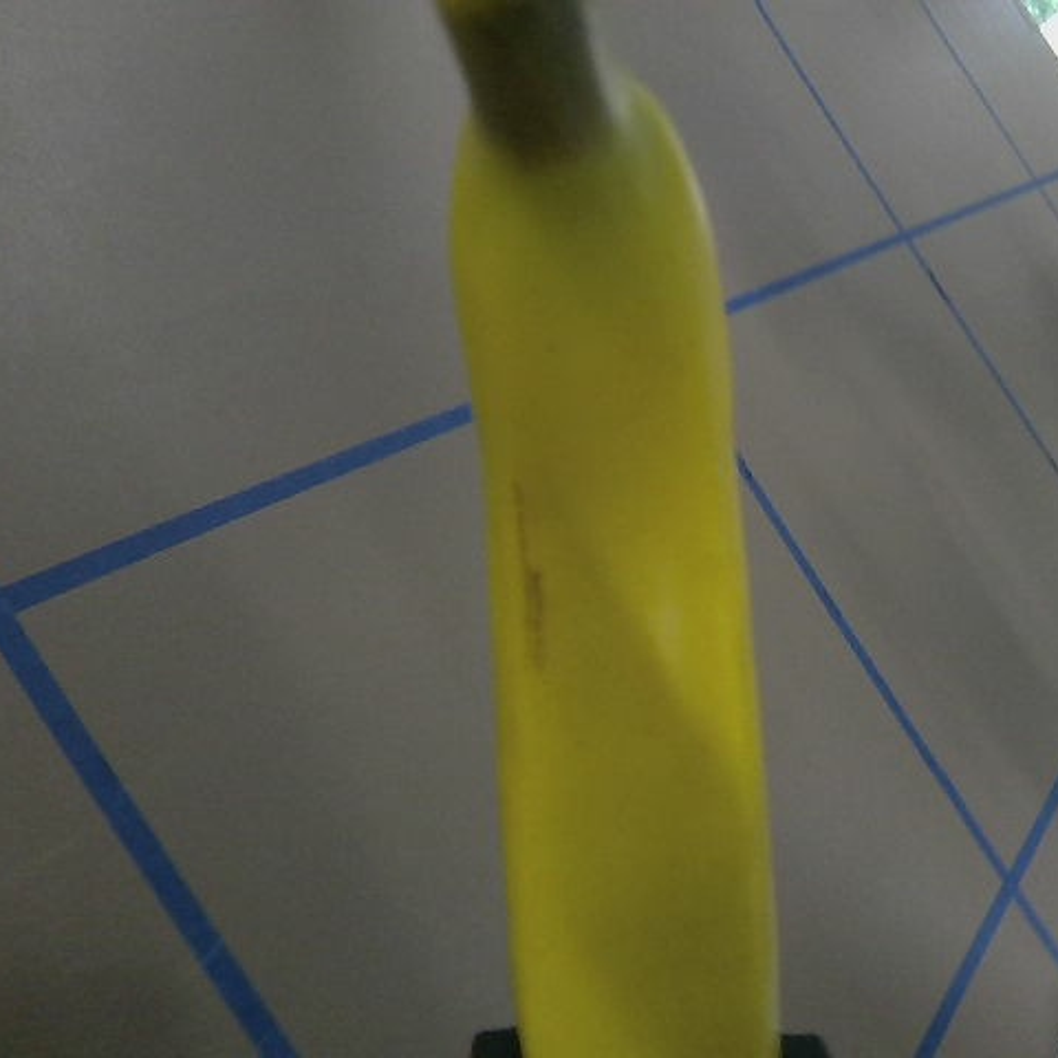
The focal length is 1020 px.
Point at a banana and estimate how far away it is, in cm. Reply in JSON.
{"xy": [633, 799], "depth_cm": 11.8}
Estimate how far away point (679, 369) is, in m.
0.115
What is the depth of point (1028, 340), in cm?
97.0
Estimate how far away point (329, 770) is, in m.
0.391
